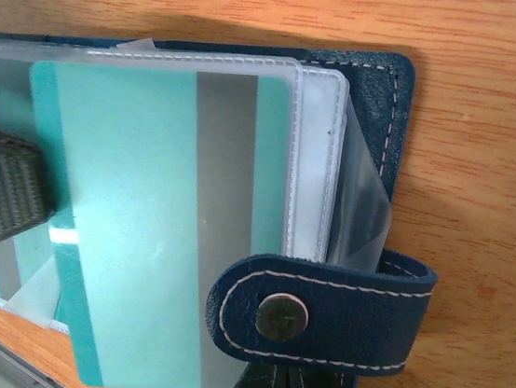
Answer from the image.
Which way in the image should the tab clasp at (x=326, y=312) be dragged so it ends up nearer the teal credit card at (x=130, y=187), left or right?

left

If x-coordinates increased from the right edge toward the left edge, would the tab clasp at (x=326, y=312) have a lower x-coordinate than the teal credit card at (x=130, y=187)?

yes

